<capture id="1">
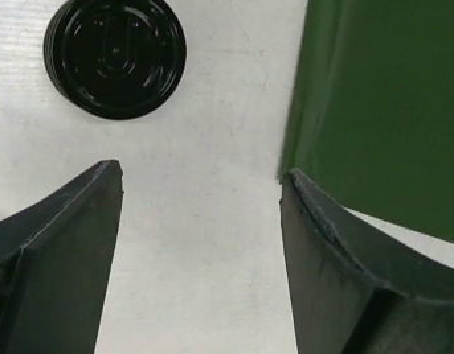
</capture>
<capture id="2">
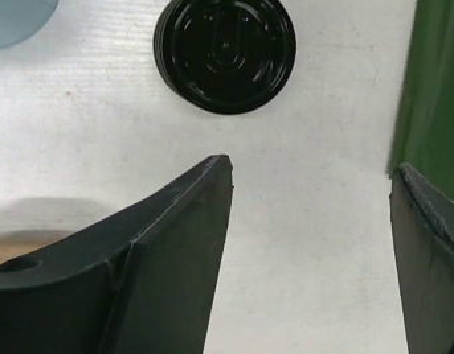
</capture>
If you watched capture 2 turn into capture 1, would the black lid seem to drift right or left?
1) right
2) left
2)
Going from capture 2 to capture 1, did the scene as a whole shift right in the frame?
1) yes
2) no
2)
